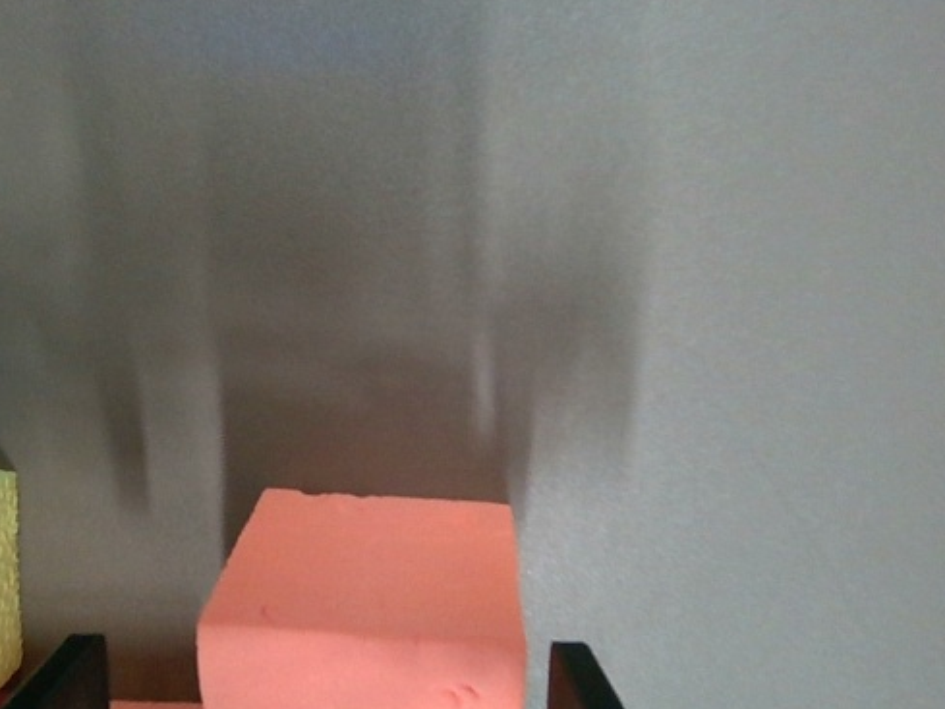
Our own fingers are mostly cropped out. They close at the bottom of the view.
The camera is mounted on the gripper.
### Compute the displacement from the fingertips to the orange block at [364, 640] in the end-effector frame. Give it in cm.
It's 0.8cm to the right, 2.3cm up and 3.2cm back.

